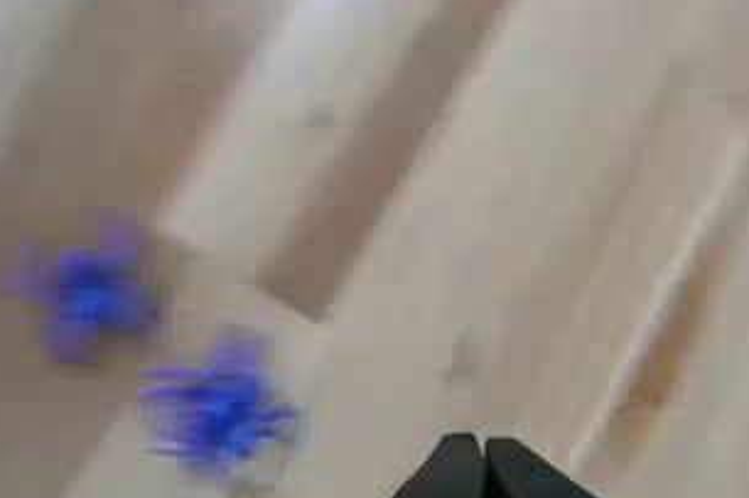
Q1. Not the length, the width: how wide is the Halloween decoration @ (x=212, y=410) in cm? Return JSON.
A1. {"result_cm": 3.0}

